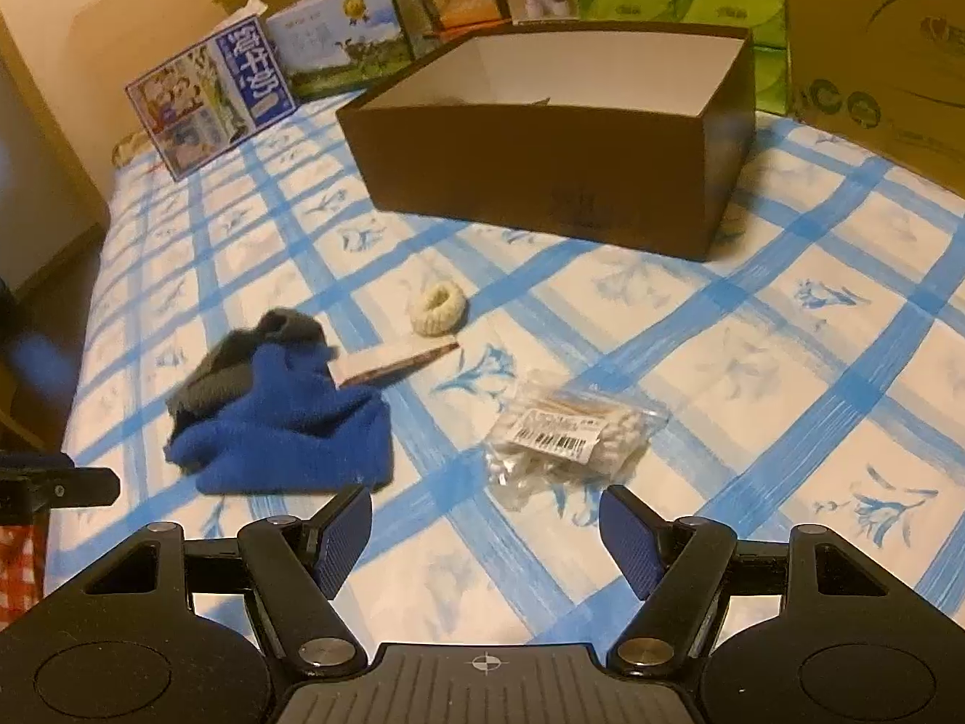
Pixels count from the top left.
[request] Across, is the cream scrunchie seen at (x=438, y=311) bigger than 8 centimeters? Yes or no?
[reply] No
[request] What is the distance between the camera and the flat card seen at (x=393, y=364)? Answer in a sentence.
[reply] The flat card seen at (x=393, y=364) is at a depth of 36.6 centimeters.
[request] So how far away from us is the blue knitted cloth seen at (x=291, y=437) in this picture? Answer in a sentence.
[reply] From where the picture was taken, the blue knitted cloth seen at (x=291, y=437) is about 32.5 centimeters away.
[request] How far away does the cream scrunchie seen at (x=438, y=311) sit from the point where this was shot? Answer in a sentence.
[reply] From the lens, the cream scrunchie seen at (x=438, y=311) is about 38.1 centimeters away.
[request] In this picture, how far from the camera is the open brown box seen at (x=538, y=168)? Answer in a sentence.
[reply] By my estimate, the open brown box seen at (x=538, y=168) is 39.5 centimeters from the camera.
[request] Find the depth of the grey cloth seen at (x=248, y=357). Answer in a sentence.
[reply] From the viewpoint of this photo, the grey cloth seen at (x=248, y=357) is 35.4 centimeters away.
